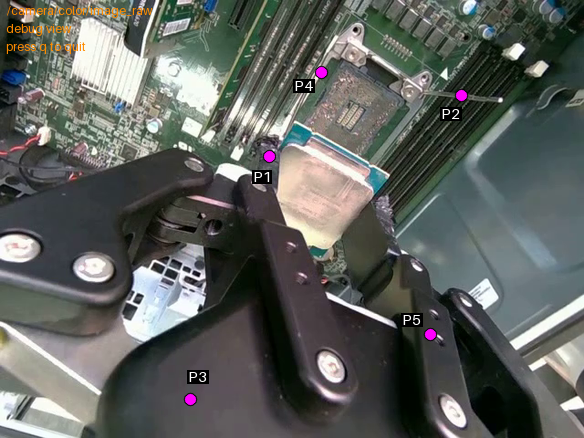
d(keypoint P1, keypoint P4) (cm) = 13.4
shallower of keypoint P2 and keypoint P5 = keypoint P5
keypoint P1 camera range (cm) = 13.3
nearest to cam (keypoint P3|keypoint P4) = keypoint P3
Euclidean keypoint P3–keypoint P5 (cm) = 5.7
